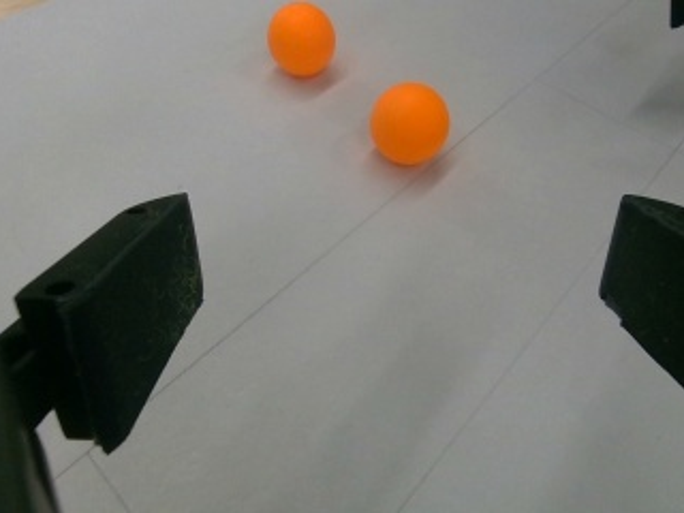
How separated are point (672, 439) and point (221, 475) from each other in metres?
0.165

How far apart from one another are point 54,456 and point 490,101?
273 mm

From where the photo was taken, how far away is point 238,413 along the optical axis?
173mm

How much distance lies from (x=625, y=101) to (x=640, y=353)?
0.174m

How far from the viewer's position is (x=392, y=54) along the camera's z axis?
11.92 inches

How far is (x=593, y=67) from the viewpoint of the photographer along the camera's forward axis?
297 mm

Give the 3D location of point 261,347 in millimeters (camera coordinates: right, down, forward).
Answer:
(-32, 36, 188)

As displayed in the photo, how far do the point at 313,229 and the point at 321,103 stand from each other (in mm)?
94

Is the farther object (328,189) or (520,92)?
(520,92)

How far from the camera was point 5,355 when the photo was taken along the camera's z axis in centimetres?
6.4

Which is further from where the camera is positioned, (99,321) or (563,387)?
(563,387)

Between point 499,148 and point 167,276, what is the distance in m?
0.215

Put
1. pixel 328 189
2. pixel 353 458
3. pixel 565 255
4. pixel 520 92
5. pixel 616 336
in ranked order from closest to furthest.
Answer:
1. pixel 353 458
2. pixel 616 336
3. pixel 565 255
4. pixel 328 189
5. pixel 520 92

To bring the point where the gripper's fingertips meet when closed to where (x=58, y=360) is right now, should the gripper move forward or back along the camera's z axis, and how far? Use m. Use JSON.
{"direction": "back", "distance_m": 0.040}

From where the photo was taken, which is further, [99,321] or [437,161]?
[437,161]

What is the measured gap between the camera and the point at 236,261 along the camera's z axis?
0.212 meters

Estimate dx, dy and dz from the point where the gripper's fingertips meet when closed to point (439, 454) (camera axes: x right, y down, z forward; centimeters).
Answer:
(2.3, 7.6, 5.7)

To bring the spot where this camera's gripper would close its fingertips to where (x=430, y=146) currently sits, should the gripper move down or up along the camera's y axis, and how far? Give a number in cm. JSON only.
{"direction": "up", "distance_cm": 4.9}

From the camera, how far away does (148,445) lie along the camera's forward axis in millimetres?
167

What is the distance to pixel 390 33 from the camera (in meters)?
0.318

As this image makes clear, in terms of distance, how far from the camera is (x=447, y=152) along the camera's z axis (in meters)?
0.251

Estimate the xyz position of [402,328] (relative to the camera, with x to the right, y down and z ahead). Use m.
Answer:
(0.026, 0.030, 0.193)

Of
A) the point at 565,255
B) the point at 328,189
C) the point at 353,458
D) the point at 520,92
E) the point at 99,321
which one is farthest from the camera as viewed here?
the point at 520,92

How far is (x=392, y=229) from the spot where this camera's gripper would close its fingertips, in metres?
0.115

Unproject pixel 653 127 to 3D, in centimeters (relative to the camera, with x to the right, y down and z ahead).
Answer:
(18.6, -7.7, 26.4)

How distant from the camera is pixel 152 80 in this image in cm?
28.9

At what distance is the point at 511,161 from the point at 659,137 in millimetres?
95
